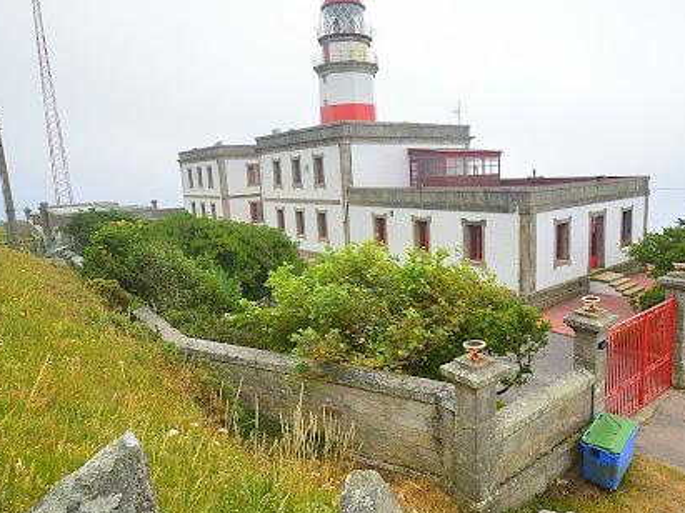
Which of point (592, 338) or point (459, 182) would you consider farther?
point (459, 182)

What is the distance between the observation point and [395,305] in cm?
729

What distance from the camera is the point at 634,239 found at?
1973 centimetres

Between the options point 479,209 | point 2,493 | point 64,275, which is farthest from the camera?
point 479,209

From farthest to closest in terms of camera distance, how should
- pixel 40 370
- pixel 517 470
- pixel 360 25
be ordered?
pixel 360 25, pixel 517 470, pixel 40 370

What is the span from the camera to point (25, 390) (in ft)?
16.2

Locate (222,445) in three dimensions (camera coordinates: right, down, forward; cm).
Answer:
(-124, 201, 538)

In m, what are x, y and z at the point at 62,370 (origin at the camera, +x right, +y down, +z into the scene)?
(-3.16, 1.29, 5.97)

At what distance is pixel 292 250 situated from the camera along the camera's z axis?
52.0 ft

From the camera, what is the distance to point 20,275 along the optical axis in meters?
10.7

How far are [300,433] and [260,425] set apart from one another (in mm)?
2408

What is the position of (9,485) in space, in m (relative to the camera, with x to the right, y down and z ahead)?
(-2.00, 1.39, 3.26)

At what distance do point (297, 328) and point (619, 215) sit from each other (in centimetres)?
1696

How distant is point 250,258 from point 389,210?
841cm

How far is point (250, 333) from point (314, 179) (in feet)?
55.0

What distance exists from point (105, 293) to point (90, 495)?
1078 cm

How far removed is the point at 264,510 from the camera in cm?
361

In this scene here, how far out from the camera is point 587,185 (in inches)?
671

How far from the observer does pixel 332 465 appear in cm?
638

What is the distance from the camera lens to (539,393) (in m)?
7.15

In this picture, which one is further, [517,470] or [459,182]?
[459,182]

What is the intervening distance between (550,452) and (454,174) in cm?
1926

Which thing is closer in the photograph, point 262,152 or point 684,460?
point 684,460
